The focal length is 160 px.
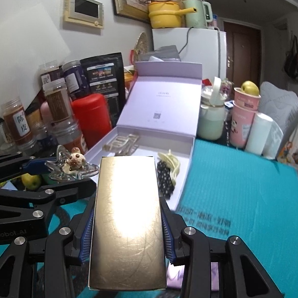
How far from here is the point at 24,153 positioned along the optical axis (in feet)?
1.019

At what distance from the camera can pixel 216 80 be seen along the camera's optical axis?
0.388m

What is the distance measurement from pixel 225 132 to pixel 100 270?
0.582 m

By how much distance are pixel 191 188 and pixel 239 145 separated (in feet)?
0.847

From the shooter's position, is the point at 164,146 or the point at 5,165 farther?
the point at 164,146

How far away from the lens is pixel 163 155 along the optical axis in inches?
15.17

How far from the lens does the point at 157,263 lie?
0.071 meters

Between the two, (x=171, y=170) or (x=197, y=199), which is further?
(x=171, y=170)

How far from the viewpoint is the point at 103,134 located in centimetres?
42.7

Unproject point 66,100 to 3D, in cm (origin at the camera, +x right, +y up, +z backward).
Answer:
(-19.5, 12.1, -33.0)

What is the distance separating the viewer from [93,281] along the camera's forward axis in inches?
2.37

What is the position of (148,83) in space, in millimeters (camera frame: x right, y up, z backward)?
(1, 221, -497)

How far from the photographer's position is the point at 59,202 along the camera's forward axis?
0.338ft

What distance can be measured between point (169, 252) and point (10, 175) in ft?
0.551

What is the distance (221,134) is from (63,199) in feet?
1.611

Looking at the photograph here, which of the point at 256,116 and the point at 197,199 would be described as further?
the point at 256,116

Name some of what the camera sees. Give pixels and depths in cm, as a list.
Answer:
- teal bench (241,193): 29.6 cm
- gold box (128,222): 8.8 cm

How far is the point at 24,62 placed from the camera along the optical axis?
283 millimetres
